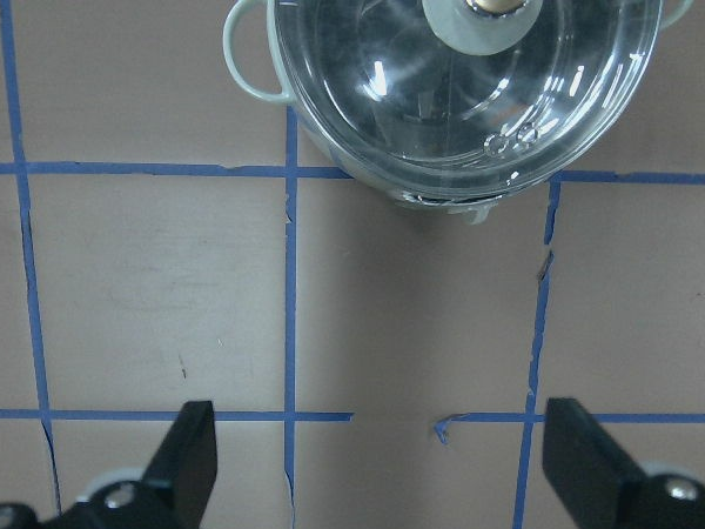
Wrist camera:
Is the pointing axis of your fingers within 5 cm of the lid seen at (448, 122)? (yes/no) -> No.
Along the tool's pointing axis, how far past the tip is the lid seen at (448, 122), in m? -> Still 0.306 m.
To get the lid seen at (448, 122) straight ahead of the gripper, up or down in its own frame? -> You'd move up.
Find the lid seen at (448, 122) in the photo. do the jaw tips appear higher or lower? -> The jaw tips are lower in the photo.
